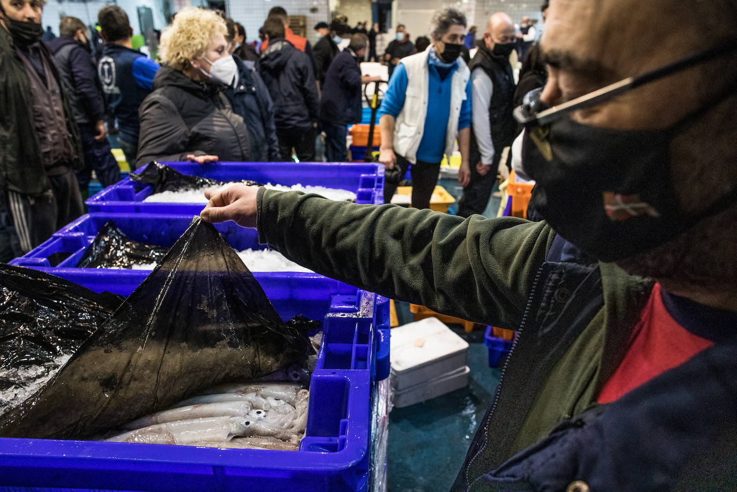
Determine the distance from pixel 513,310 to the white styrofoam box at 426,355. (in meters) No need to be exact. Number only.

1.3

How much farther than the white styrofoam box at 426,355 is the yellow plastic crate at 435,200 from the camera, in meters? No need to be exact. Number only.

1.1

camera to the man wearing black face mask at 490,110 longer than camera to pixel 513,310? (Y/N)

Y

